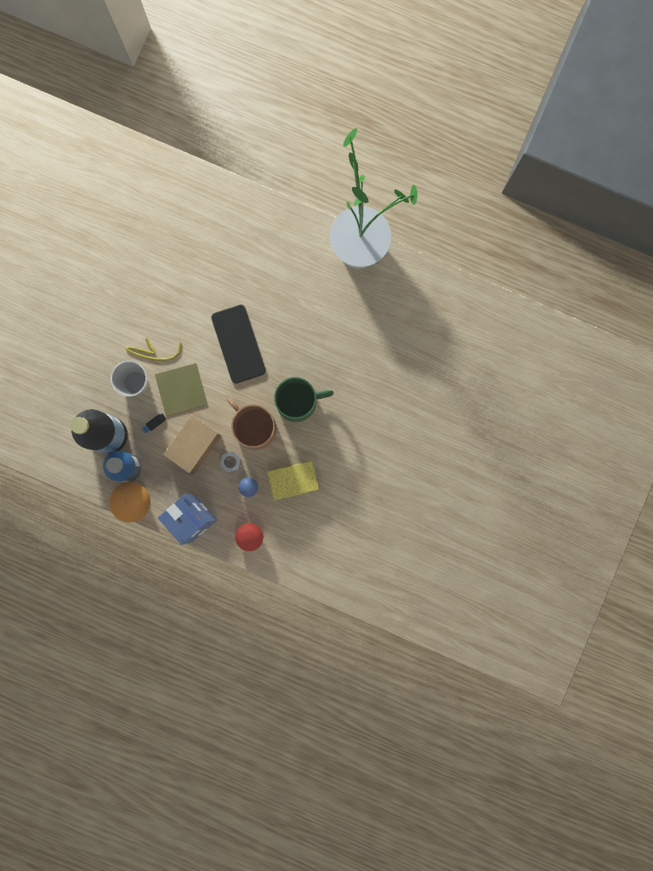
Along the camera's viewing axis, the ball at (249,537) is 7.7 feet out.
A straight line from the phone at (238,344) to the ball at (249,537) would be 1.3 feet long.
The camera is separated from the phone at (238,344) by 8.0 feet.
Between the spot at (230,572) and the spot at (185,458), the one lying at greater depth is the spot at (230,572).
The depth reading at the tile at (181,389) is 8.0 feet.
